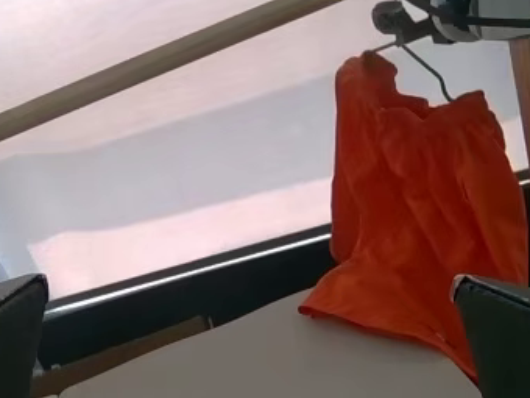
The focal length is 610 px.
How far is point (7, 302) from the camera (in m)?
0.09
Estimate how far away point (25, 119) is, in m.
0.67
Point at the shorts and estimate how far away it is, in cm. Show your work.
Pixel: (418, 208)
Opposite edges: (333, 203), (527, 234)
Size in the image = √((527 - 333)² + (234 - 203)²) = 196 px
Real size ≈ 19.5 cm
Distance from the camera = focal length × real size / size in the image = 610 × 19.5 / 196 = 60.7 cm
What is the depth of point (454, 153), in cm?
57.0
